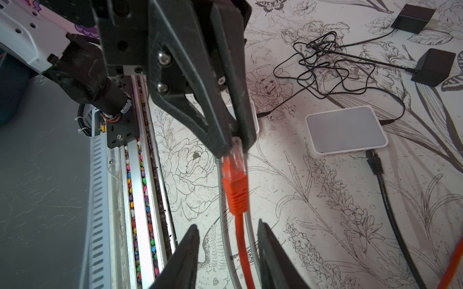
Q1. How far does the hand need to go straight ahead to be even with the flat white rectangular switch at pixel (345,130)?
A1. 0.172 m

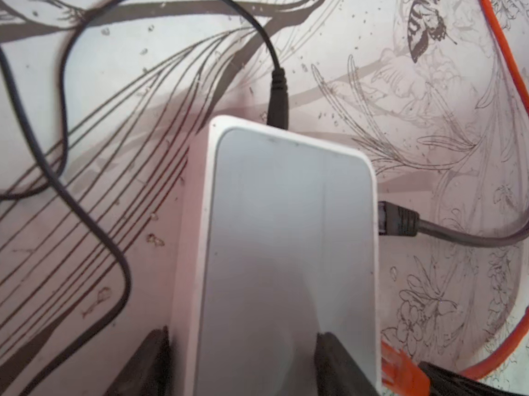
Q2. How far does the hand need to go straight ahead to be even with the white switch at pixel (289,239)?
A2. 0.017 m

